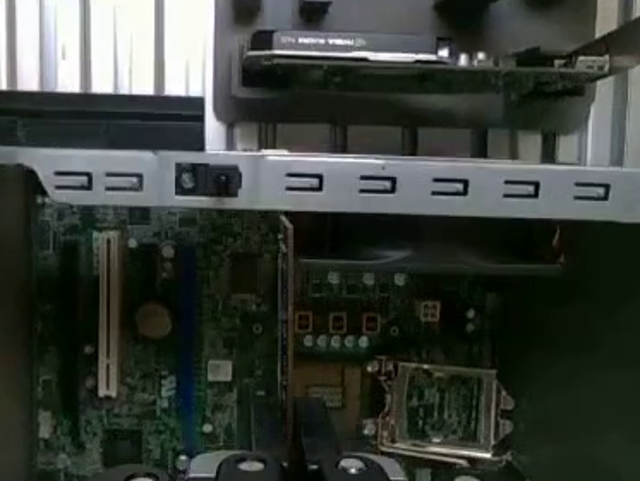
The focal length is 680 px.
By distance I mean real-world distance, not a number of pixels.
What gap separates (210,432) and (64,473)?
8.4cm

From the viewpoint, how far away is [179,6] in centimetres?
35.3

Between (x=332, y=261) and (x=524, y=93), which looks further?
(x=524, y=93)

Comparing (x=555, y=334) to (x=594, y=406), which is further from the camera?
(x=555, y=334)

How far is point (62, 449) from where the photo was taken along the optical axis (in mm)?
359

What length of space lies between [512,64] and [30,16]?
0.795 ft

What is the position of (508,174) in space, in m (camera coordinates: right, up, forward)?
(0.056, 0.020, 0.213)

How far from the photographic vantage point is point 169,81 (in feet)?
1.170

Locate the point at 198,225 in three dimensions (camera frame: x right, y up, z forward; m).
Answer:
(-0.065, 0.008, 0.357)

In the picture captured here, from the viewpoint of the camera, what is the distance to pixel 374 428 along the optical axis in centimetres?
38.1

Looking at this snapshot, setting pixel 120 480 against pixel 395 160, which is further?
pixel 395 160

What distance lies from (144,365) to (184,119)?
0.604 feet

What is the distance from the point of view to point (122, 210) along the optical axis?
350 millimetres

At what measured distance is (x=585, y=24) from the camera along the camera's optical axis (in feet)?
1.260

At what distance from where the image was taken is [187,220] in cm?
35.6

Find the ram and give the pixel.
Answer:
(285, 328)

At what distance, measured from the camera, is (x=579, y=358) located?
30.7 cm

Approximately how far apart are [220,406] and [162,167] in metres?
0.207
